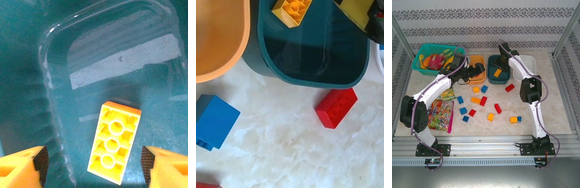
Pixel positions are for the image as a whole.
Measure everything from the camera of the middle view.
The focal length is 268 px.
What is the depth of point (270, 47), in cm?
31.7
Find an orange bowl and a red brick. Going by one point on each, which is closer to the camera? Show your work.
Orange bowl: at (202, 57), depth ≈ 24.7 cm
Red brick: at (336, 106), depth ≈ 36.1 cm
Comparison: 24.7 < 36.1
Closer: orange bowl
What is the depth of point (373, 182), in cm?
44.3
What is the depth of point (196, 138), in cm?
23.4
